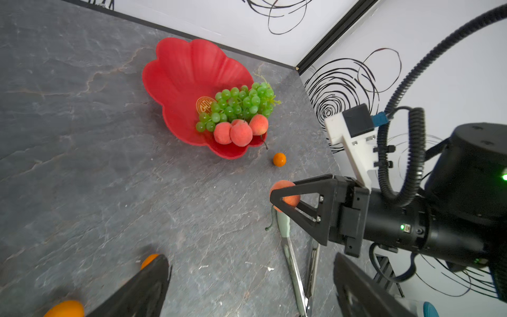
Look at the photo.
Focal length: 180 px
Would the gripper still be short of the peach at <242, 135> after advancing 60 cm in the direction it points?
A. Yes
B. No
B. No
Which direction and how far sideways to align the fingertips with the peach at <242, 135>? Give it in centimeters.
1.5 cm to the left
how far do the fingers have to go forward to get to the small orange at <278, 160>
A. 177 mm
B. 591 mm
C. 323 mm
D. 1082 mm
C. 323 mm
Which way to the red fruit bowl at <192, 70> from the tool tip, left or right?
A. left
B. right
A. left
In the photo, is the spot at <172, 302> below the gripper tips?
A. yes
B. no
A. yes
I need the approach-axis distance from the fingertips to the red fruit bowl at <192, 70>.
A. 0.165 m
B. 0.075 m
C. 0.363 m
C. 0.363 m
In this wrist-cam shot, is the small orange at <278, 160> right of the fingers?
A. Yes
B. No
A. Yes
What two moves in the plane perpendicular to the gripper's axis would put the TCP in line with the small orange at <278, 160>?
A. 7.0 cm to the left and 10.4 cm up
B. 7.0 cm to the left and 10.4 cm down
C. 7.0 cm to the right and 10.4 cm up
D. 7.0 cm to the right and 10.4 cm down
D. 7.0 cm to the right and 10.4 cm down
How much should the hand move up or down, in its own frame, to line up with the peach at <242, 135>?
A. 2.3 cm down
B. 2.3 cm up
A. 2.3 cm down
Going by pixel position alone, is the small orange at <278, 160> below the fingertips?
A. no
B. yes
A. no
